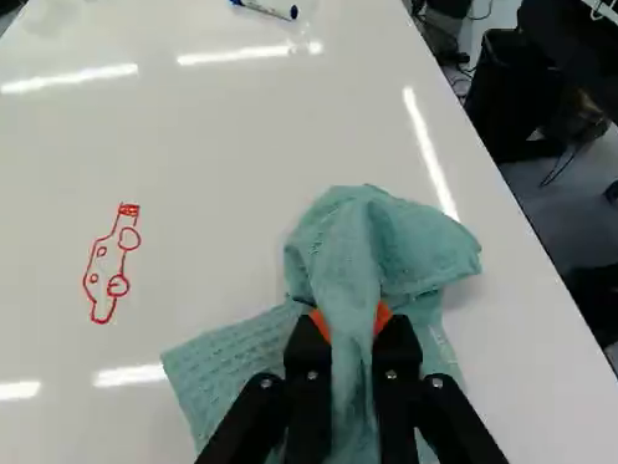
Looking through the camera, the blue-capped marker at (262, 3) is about 45.2 cm away.
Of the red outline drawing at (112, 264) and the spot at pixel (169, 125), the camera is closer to the red outline drawing at (112, 264).
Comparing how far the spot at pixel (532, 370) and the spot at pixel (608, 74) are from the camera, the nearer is the spot at pixel (532, 370).
